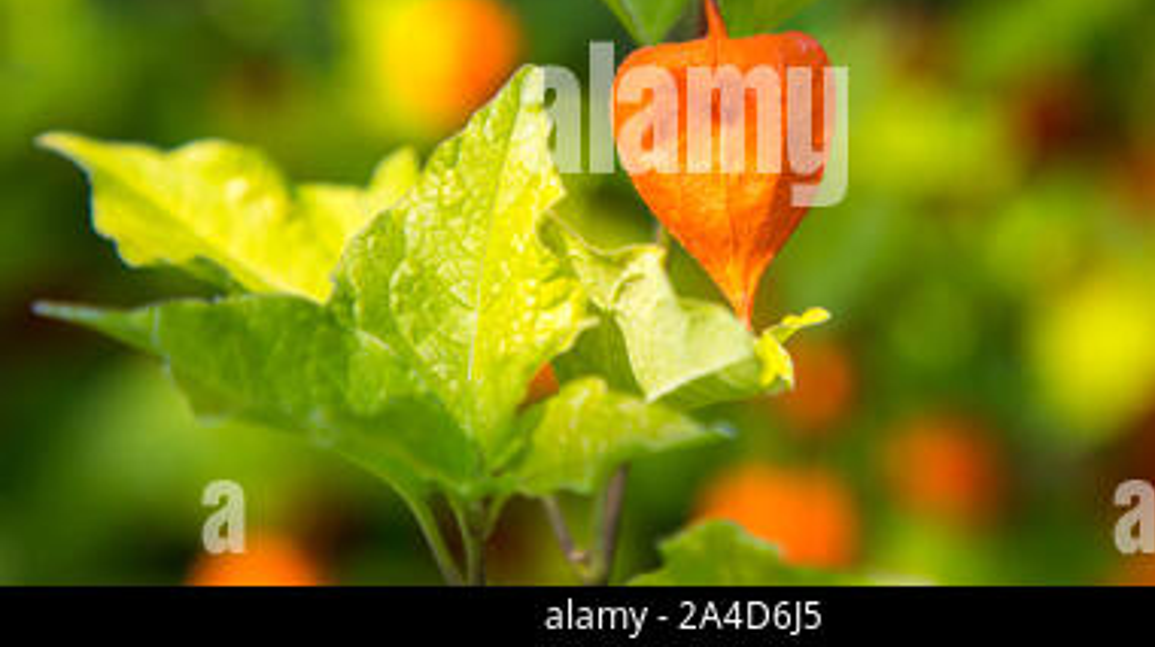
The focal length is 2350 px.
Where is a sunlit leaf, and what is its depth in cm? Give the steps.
Location: (299, 381)
Edges: (41, 308), (475, 454)
Size in pixels = √((475 - 41)² + (454 - 308)²) = 458 px
Actual size ≈ 7.5 cm
Distance = focal length × actual size / size in pixels = 2350 × 7.5 / 458 = 38.5 cm
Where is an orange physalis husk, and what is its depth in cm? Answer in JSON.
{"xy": [727, 183], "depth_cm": 38.5}
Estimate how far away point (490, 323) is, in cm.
39.2
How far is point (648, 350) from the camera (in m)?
0.380
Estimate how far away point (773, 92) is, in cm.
38.0
